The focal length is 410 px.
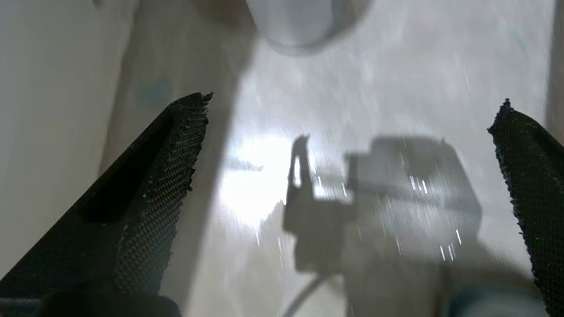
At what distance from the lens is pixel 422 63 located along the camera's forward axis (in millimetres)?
292

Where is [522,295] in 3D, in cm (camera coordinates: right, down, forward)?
(15.7, 9.0, 25.7)

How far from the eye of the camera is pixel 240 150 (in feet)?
0.975

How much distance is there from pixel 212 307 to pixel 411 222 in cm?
14.8

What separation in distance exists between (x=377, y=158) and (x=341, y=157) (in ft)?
0.085

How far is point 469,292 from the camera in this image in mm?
266

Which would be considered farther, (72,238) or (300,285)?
(300,285)

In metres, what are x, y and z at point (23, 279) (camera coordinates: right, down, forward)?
(-0.042, 0.020, 0.069)

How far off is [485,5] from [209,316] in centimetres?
30.4

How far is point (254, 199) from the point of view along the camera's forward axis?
29.0 centimetres

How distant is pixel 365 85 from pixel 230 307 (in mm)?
183

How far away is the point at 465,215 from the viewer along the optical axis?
10.70 inches

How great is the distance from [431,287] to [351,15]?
20.6cm

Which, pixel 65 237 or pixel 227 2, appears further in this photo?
pixel 227 2

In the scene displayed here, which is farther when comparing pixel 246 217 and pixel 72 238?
pixel 246 217

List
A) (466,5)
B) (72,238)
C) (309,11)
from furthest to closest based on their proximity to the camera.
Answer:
(466,5)
(309,11)
(72,238)

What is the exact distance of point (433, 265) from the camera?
0.272m

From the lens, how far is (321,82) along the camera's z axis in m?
0.298

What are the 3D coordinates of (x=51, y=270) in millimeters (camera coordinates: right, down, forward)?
(-38, 18, 71)

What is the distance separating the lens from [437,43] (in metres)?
0.293

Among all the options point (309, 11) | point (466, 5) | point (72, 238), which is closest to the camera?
point (72, 238)

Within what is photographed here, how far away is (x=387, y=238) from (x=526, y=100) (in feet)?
0.479

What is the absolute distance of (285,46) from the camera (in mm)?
300
